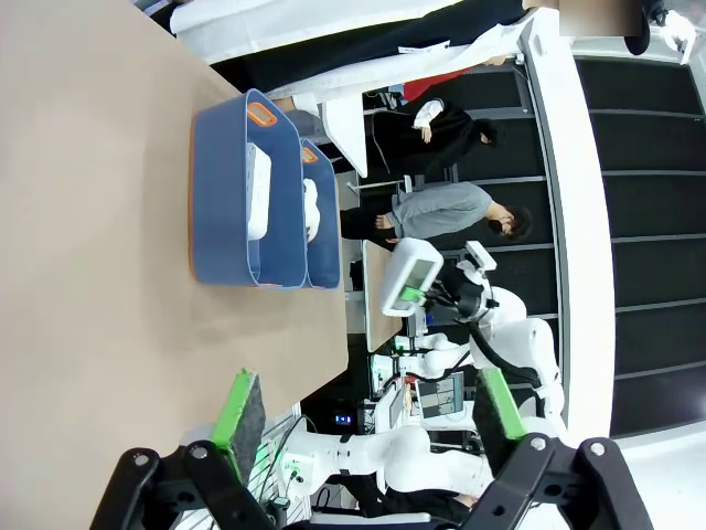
Is the point at (258, 265) more in the foreground than the point at (95, 27)? no
I want to know how far the point at (446, 287) is from the camera. Use a full sentence. The estimated depth of the point at (446, 287) from the camera is 0.732 m.
Would the point at (65, 267) be more than 0.46 m from the camera in this shot? no
Which is nearer to us in this shot, the point at (445, 215) or the point at (618, 209)? Use a full sentence. Depth-wise, of the point at (445, 215) and the point at (618, 209), the nearer is the point at (445, 215).
camera to the point at (503, 82) distance pls
Use a full sentence. The depth of the point at (503, 82) is 4.125 m.
